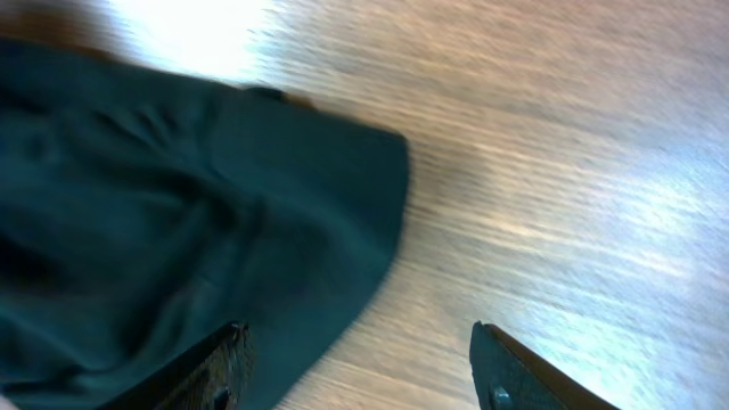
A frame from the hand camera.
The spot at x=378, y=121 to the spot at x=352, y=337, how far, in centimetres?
10.4 centimetres
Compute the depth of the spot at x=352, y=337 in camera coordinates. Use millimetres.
179 millimetres
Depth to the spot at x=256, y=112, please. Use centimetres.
15.2 centimetres
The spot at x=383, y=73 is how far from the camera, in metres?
0.141 metres
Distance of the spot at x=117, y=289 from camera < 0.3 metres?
Yes
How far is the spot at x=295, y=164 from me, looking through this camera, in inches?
6.1 inches
